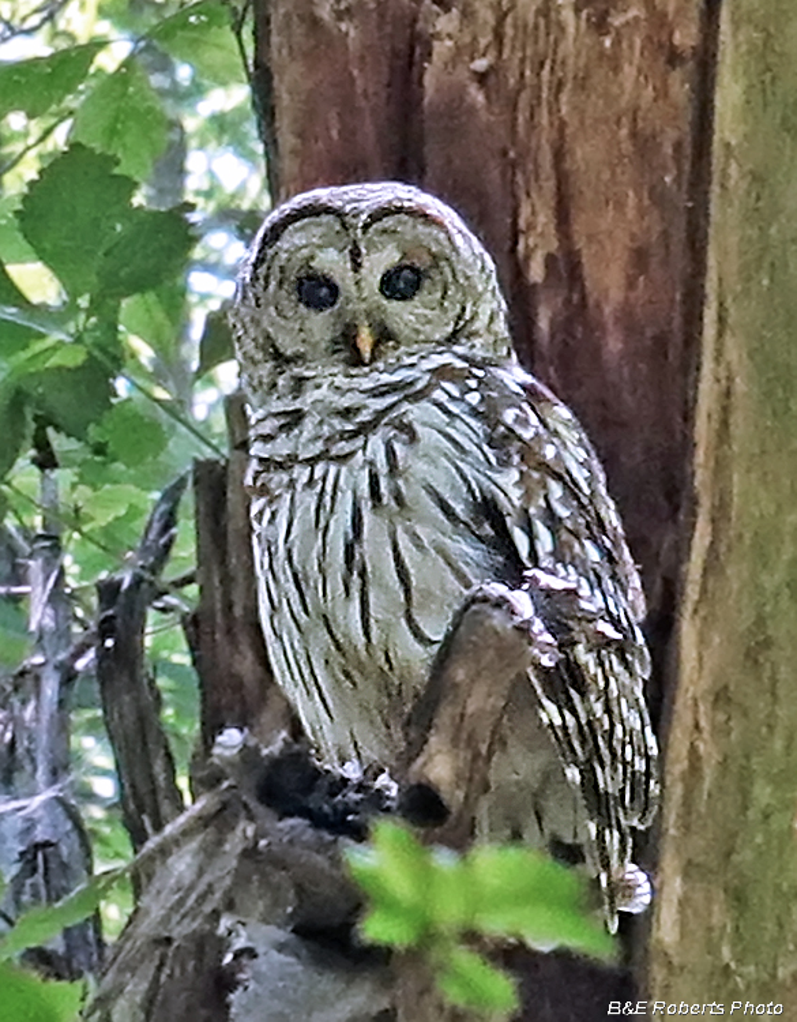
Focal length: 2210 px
Tell me how far into the scene the barred owl sits, measured from the camera. [centimeters] Digits only. 106.3
Checking: how far is pixel (613, 18) from my camera right now? [centimeters] Digits only. 114.2
Which one is farther, camera-wise: pixel (469, 756) or the green leaf near (75, 214)? green leaf near (75, 214)
Pixel (690, 158) closer than 50 centimeters to the lens? Return a boolean. false
How much distance separates the camera from pixel (451, 562)? [centimeters] Digits only. 105.4
Estimate, in the real 3D scene, the distance from the green leaf near (75, 214) to the barred owl near (433, 510). [centimeters] Digits only. 22.7
How far apart, point to point, are pixel (469, 756) and pixel (451, 562)? [centimeters] Digits only. 27.9
